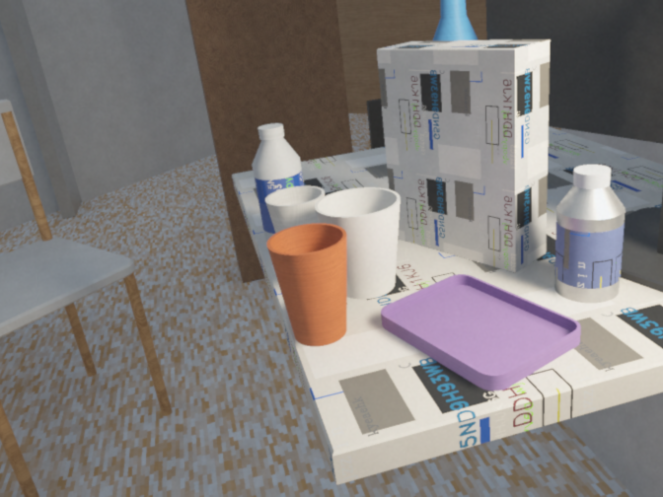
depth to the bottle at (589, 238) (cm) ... 54
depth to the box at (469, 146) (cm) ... 62
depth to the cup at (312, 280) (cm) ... 52
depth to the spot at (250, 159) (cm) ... 225
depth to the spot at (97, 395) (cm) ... 184
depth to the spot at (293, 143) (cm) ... 226
